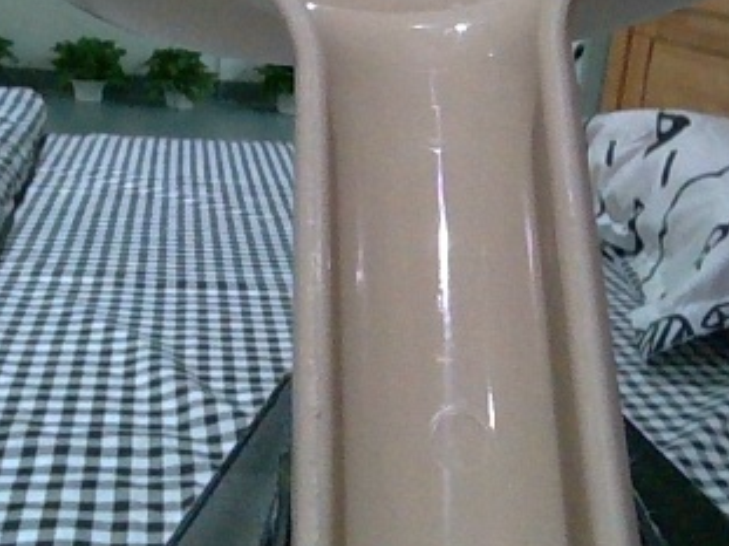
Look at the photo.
The camera sees the spot at <324, 415> at a depth of 79 mm.
Seen from the camera, the spot at <41, 310> lies at a depth of 891 mm.
The spot at <491, 490> is at a depth of 81 mm.
Between the spot at <87, 528> and the spot at <303, 29>, the one more in the foreground is the spot at <303, 29>.
The z-distance from the camera to the spot at <256, 495> is 81 mm.
The spot at <310, 207> lies at roughly 90 mm from the camera.
